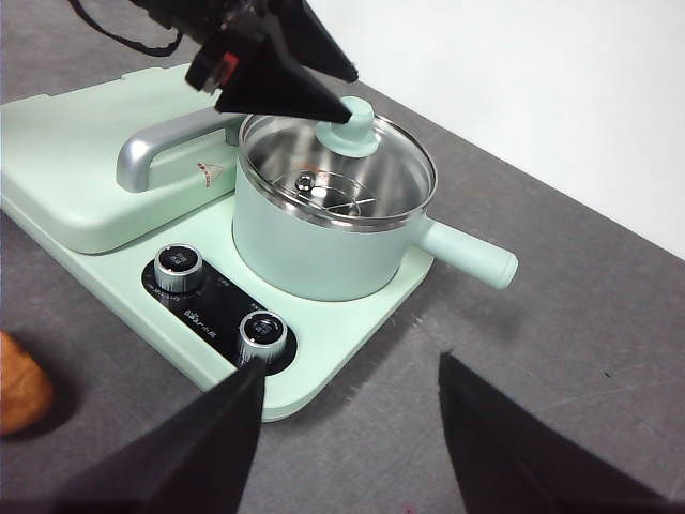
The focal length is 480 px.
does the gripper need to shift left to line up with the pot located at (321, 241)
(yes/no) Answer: yes
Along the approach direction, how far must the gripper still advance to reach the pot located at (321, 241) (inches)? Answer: 8.5 inches forward.
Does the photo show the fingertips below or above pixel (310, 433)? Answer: Above.
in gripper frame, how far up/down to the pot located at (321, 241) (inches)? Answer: 1.6 inches down.
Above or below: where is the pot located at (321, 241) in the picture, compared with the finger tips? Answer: Above.
